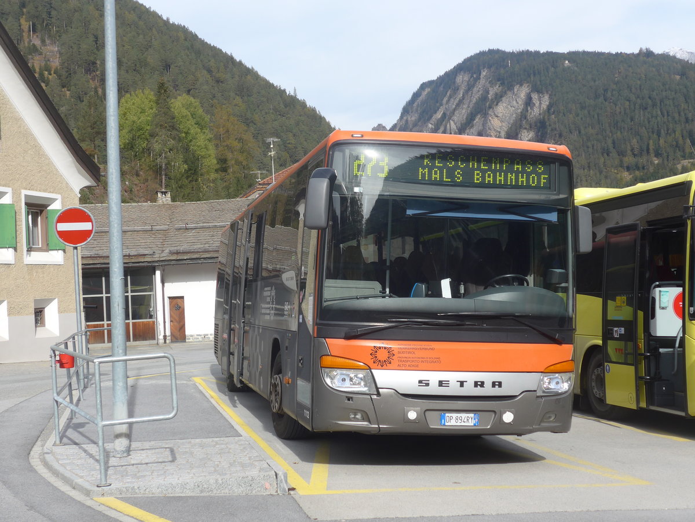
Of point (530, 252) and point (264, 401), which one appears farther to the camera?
point (264, 401)

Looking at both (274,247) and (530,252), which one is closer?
(530,252)

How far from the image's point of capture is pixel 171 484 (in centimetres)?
641

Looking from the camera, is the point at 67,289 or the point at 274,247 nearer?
the point at 274,247

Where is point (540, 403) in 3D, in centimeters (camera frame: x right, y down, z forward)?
(175, 129, 735)

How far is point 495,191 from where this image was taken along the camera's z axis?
24.8ft

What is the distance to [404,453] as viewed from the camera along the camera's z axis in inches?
336

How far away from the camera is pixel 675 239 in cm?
967

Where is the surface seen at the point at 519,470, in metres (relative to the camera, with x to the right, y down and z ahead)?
(1.61, 1.96, 7.55)

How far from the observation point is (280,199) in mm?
9828

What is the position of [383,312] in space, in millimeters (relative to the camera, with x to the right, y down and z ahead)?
(315, 453, 7145)

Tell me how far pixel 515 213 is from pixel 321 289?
77.3 inches

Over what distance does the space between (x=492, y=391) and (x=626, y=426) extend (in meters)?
4.36

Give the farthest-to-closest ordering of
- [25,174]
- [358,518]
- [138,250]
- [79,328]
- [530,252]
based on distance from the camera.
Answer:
[138,250]
[25,174]
[79,328]
[530,252]
[358,518]

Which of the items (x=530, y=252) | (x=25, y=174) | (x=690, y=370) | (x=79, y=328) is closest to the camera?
(x=530, y=252)

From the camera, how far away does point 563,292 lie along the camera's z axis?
7.56 metres

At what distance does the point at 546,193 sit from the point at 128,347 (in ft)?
92.8

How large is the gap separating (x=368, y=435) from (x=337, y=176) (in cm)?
373

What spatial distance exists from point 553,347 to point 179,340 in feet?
101

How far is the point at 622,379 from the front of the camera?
10.4 m

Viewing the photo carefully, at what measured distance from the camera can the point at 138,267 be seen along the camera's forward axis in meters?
36.2

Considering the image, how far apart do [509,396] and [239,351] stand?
5831 mm

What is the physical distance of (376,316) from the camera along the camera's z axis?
714 centimetres
